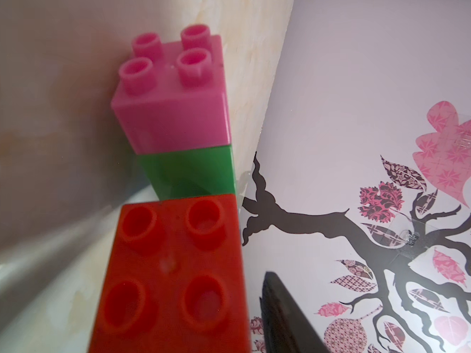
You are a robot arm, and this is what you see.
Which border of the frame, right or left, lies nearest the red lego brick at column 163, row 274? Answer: left
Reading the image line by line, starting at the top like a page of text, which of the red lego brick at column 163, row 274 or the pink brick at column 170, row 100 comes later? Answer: the red lego brick
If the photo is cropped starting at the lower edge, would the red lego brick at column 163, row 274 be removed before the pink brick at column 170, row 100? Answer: yes
